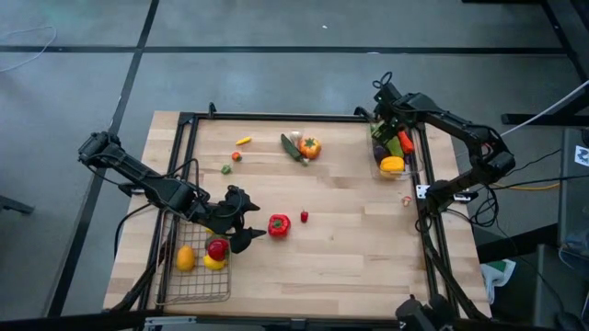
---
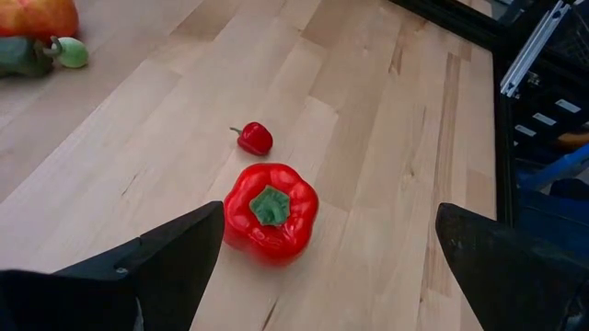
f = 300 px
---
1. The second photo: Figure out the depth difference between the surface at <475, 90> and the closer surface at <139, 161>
about 7.8 inches
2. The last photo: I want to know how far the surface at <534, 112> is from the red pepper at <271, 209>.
about 25.6 inches
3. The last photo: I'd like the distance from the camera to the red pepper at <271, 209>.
about 8.4 inches
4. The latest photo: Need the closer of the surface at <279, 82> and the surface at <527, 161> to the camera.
the surface at <279, 82>
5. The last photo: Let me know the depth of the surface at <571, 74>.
about 21.6 inches
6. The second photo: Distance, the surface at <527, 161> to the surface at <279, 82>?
about 36.9 inches
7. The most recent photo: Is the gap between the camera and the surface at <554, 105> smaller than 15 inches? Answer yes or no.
no
